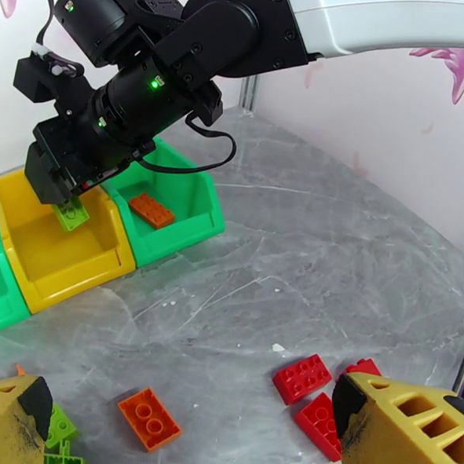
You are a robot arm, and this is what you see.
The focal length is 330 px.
Input: How far in front of the tool tip does the lime lego at pixel (x=71, y=214) sit along the gripper's pointing direction, ignoring sideways offset (centimetres)?
Output: 22.1 cm
Input: The yellow bin at pixel (x=59, y=257) is on the left or the right of the end effector?
Output: left
Input: The orange lego at pixel (x=148, y=419) sideways from the fingers: how far (centimetres)?
Output: 3.9 cm left
Input: For the gripper to line up with the orange lego at pixel (x=148, y=419), what vertical move in the tool frame is needed (centimetres)?
Output: 15.6 cm down
